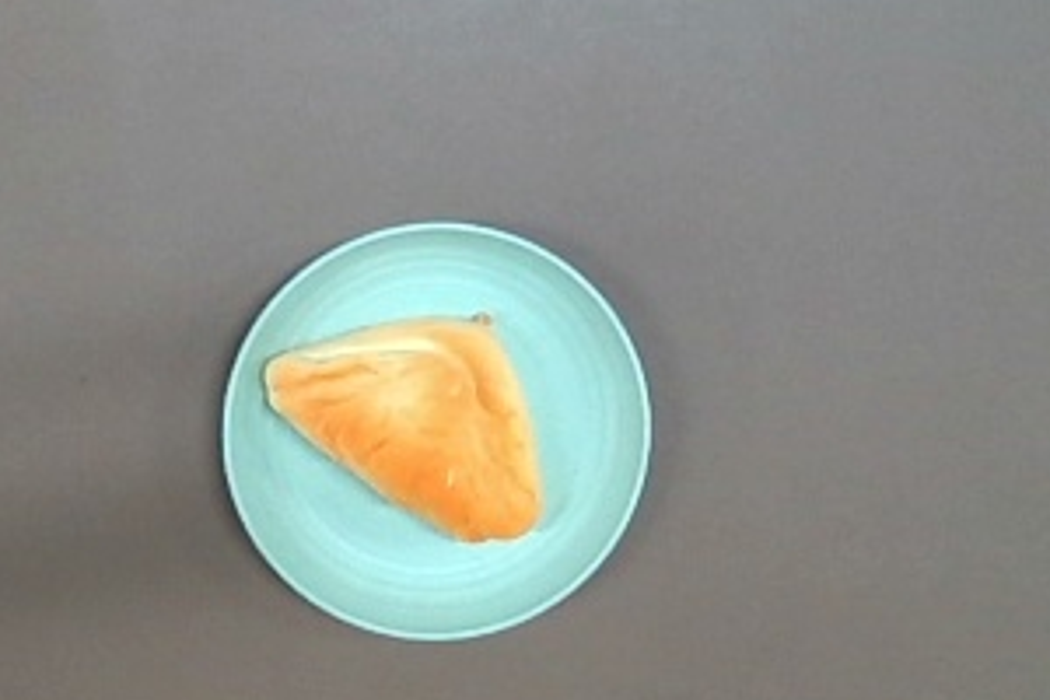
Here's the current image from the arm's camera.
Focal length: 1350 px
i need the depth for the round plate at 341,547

647 mm.

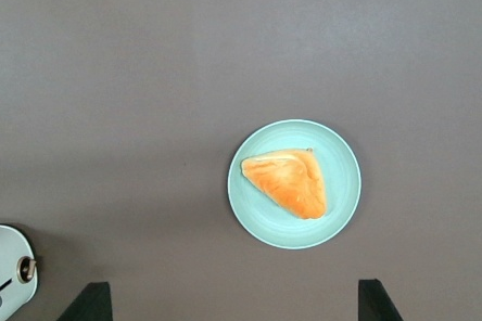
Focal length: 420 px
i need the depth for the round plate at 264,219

645 mm.

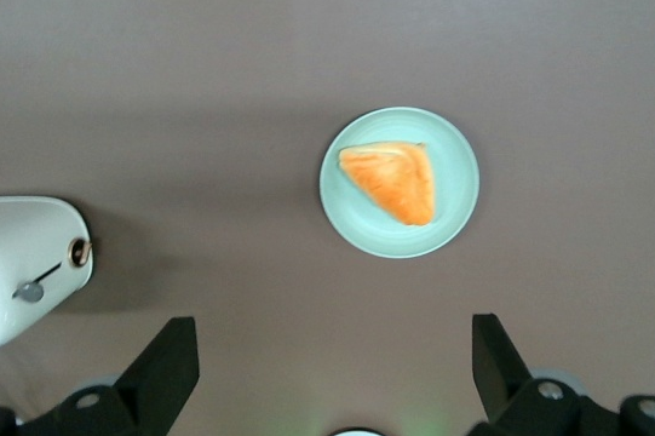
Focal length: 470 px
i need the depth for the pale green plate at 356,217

613 mm.

